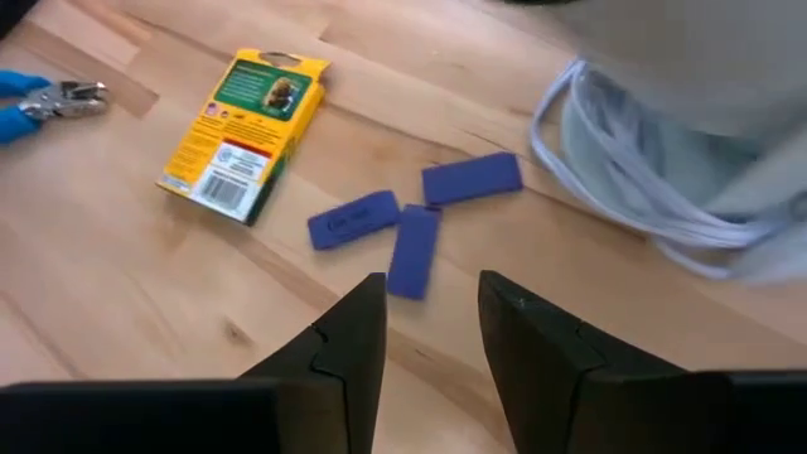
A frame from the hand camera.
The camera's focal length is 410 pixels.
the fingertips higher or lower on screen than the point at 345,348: higher
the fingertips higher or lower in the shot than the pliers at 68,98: lower
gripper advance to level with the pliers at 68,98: 22.0 centimetres
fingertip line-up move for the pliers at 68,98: left by 25.9 centimetres, up by 3.6 centimetres
